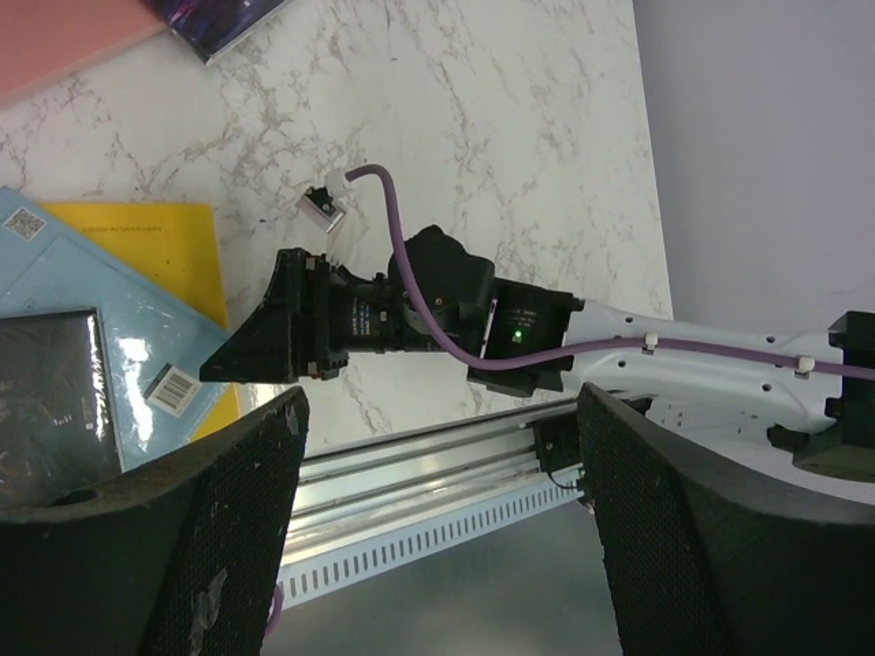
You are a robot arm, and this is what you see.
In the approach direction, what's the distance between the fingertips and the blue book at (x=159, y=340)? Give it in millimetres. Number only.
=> 186
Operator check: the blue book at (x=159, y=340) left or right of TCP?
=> left
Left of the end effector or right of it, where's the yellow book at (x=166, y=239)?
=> left
